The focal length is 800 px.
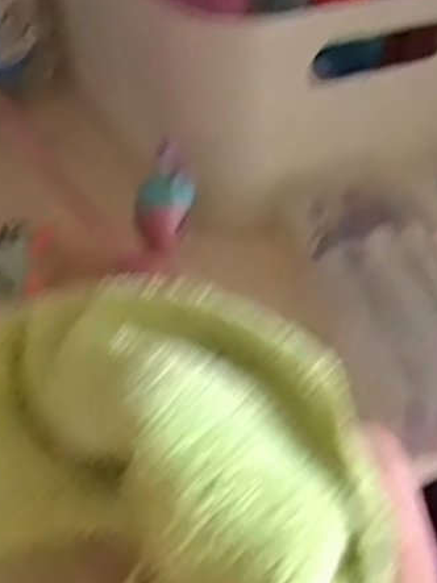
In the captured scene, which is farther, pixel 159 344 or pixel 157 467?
pixel 159 344

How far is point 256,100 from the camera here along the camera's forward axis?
1.012ft

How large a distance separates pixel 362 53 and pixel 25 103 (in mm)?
208

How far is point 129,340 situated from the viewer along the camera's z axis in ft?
0.58

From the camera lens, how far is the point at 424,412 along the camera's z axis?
0.26m

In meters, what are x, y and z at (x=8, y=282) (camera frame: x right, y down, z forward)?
(-0.079, -0.004, 0.307)

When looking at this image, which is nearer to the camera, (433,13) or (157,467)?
(157,467)

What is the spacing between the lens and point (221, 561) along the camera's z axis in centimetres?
14.0

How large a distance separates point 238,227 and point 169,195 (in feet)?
0.15

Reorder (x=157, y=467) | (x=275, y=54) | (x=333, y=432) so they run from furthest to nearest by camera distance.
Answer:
(x=275, y=54) > (x=333, y=432) > (x=157, y=467)

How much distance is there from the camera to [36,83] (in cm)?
45.2

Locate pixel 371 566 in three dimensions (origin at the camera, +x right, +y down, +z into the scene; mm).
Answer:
(32, 56, 167)

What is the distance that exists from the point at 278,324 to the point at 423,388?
0.10m

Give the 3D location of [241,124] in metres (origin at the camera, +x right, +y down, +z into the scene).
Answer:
(0.009, -0.067, 0.315)

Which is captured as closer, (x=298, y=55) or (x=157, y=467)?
(x=157, y=467)

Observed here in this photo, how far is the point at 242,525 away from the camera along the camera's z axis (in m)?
0.14

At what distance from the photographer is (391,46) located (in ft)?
1.03

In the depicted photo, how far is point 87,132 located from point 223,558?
0.30m

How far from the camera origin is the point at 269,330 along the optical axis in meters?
0.19

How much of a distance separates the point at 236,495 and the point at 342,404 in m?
0.04

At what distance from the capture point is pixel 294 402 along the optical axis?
0.562 feet

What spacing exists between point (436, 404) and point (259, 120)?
0.13m

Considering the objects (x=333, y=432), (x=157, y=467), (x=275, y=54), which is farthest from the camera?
(x=275, y=54)
